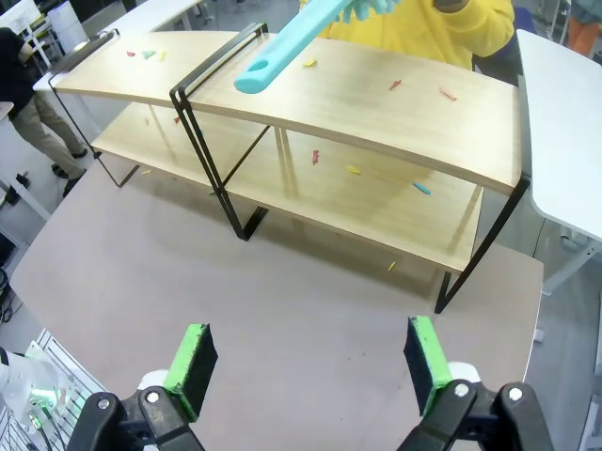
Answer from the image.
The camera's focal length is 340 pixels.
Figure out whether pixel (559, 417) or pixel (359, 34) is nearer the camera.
Pixel (359, 34) is nearer the lens.
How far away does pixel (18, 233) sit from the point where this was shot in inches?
73.8 inches or so.
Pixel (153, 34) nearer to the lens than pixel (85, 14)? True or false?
True
